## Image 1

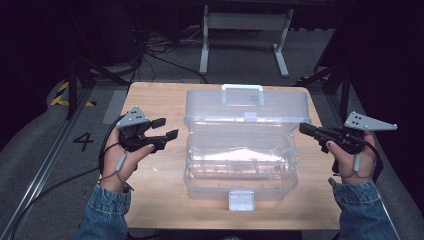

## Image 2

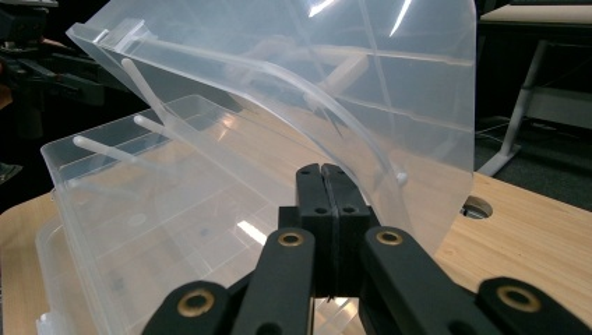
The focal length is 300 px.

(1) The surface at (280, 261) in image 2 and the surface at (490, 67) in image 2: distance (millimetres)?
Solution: 2132 mm
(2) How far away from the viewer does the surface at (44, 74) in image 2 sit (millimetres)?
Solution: 299 mm
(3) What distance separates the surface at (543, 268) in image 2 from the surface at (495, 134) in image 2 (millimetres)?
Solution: 1733 mm
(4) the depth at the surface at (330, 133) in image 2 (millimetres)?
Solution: 85 mm
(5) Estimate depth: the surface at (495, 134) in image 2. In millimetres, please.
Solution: 1775 mm
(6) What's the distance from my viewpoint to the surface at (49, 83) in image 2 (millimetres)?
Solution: 304 mm
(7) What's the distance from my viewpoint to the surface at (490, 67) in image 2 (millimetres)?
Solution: 1758 mm
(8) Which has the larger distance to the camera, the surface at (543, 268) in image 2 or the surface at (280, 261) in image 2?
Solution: The surface at (543, 268) in image 2
